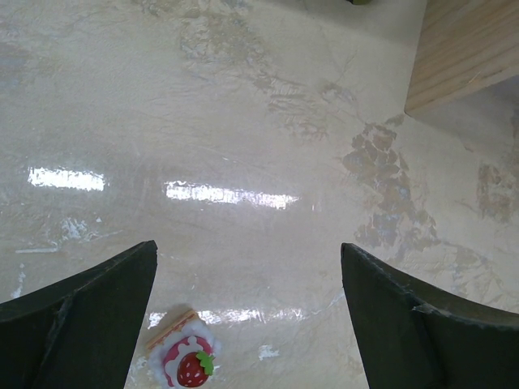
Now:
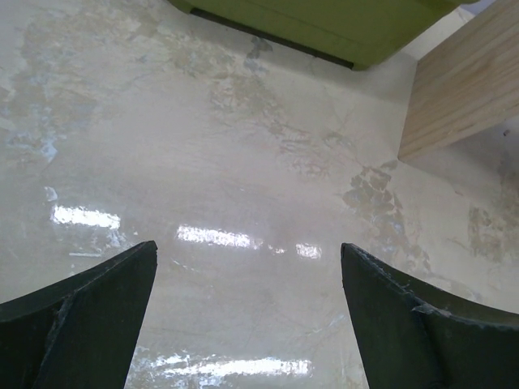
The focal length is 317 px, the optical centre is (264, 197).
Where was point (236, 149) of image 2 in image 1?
[216, 109]
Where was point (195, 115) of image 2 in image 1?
[161, 67]
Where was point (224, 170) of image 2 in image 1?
[202, 136]
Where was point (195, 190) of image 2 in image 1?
[168, 162]
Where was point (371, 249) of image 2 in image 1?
[374, 219]
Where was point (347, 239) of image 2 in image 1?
[348, 209]
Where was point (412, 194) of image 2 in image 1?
[419, 153]
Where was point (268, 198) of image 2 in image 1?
[256, 168]
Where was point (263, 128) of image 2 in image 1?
[247, 81]
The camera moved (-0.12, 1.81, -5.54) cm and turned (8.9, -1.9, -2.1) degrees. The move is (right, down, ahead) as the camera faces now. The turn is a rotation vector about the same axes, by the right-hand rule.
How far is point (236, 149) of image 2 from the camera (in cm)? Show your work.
In image 1: (216, 109)
Lens distortion: small
Corrected for the turn = (216, 109) rotated by (-8.9, 1.9, 2.1) degrees = (230, 159)
Disparity in y = 159 − 149 = 10 px
Pixels from centre = 159 − 197 = -38 px
Depth = (focal length × move down − pixels from centre × move ahead) / disparity = (317 × 1.81 − (-38) × (-5.54)) / 10 = (573.77 − 210.52) / 10 = 363.25 / 10 = 36.3 cm
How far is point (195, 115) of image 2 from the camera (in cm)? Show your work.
In image 1: (161, 67)
Lens distortion: small
Corrected for the turn = (161, 67) rotated by (-8.9, 1.9, 2.1) degrees = (181, 119)
Disparity in x = 181 − 195 = -14 px
Pixels from centre = 181 − 264 = -83 px
Depth = (focal length × move right − pixels from centre × move ahead) / disparity = (317 × (-0.12) − (-83) × (-5.54)) / (-14) = (-38.04 − 459.82) / (-14) = -497.86 / (-14) = 35.6 cm
